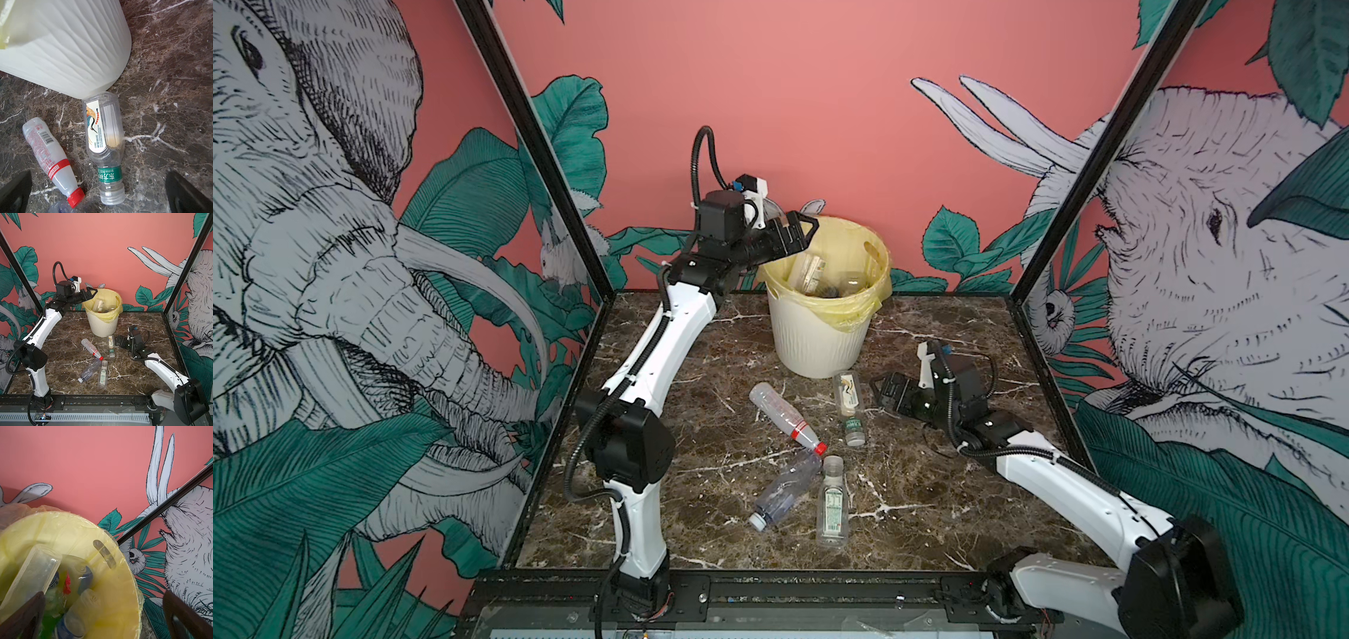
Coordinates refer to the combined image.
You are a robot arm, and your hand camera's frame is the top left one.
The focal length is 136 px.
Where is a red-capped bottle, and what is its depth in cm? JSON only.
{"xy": [48, 154], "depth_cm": 27.7}
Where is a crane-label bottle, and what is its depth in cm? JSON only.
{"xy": [102, 135], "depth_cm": 21.1}
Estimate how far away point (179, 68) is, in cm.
23.5
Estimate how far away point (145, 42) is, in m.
0.284
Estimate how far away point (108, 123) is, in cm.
21.5
